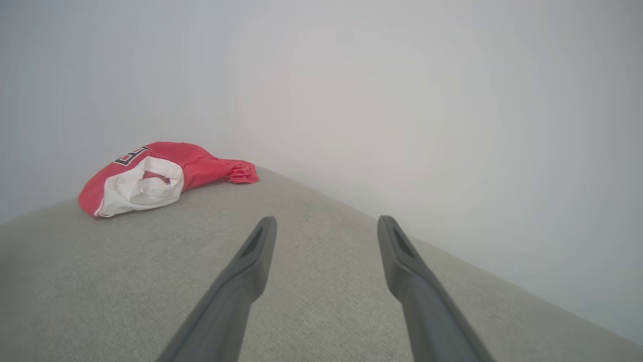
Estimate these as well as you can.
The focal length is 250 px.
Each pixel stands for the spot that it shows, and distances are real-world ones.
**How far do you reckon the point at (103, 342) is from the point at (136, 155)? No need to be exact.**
Close to 36 cm.

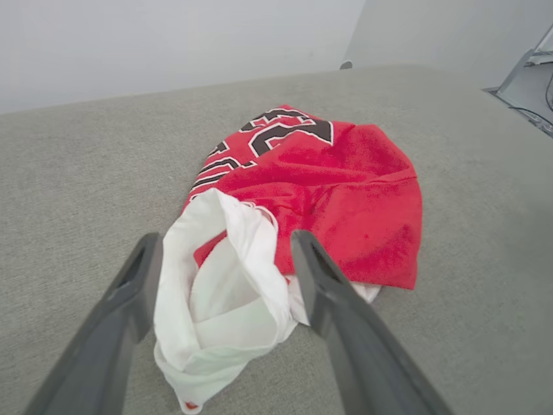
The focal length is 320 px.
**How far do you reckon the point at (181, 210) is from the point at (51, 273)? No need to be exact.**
Close to 12 cm.

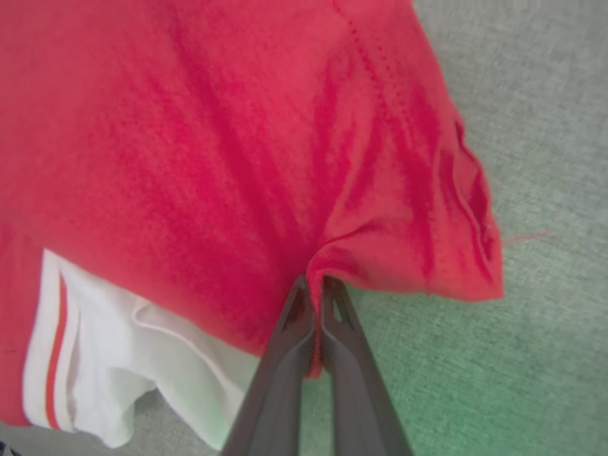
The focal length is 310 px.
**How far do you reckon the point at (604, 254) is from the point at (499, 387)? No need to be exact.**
Close to 5 cm.

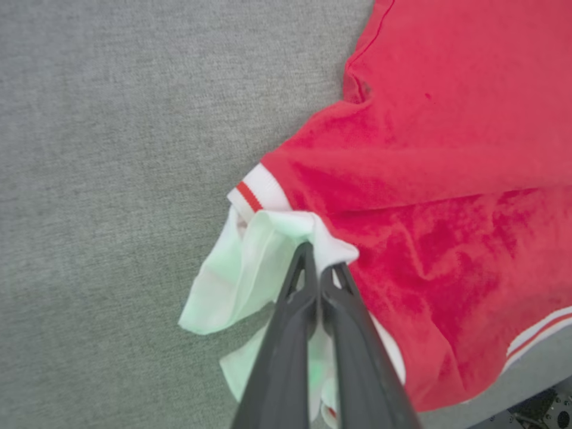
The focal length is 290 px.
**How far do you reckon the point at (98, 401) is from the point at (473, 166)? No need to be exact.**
Close to 21 cm.

